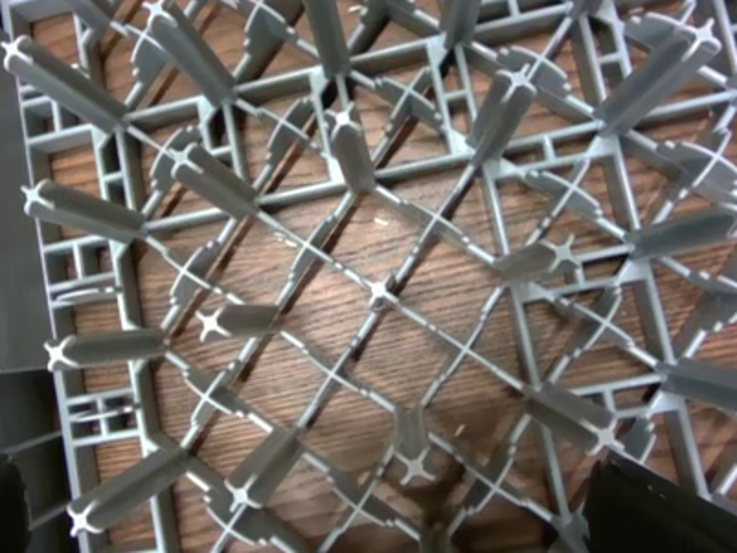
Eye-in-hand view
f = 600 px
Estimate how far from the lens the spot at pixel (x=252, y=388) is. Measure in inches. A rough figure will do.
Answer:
10
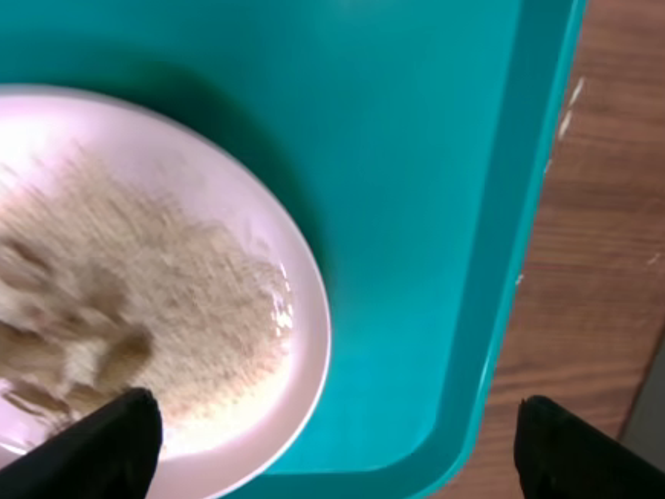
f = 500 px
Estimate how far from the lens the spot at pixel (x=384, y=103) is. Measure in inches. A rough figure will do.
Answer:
7
